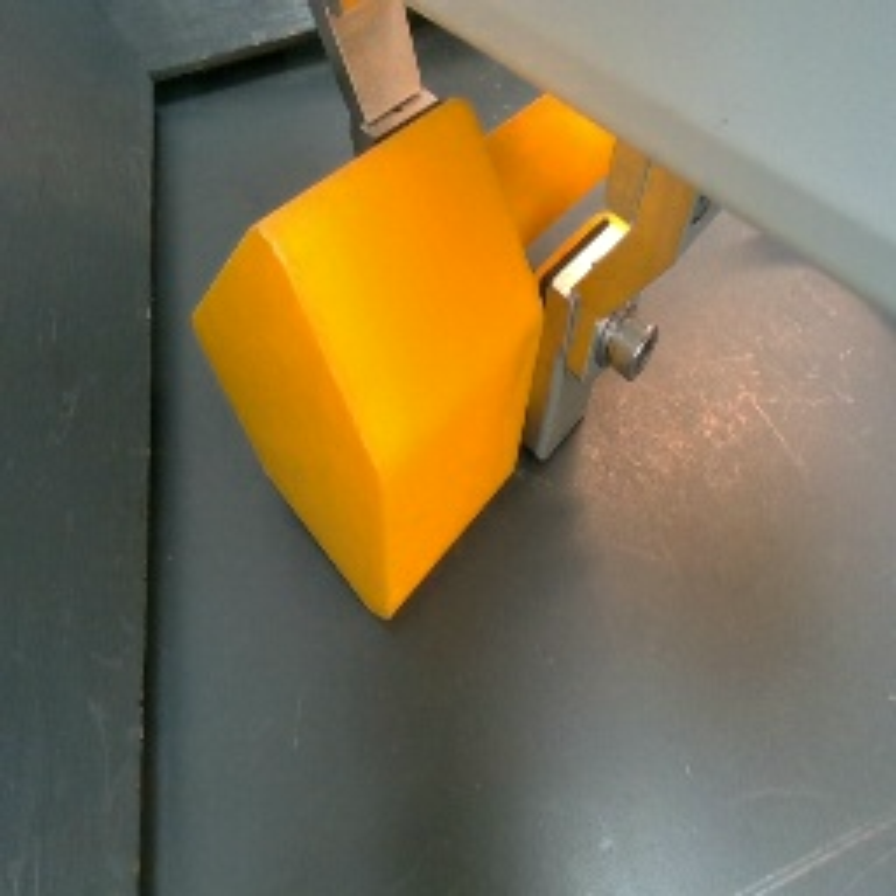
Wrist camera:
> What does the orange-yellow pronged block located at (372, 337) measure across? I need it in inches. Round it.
3 inches
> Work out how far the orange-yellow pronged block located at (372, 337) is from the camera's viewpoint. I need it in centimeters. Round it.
9 centimeters
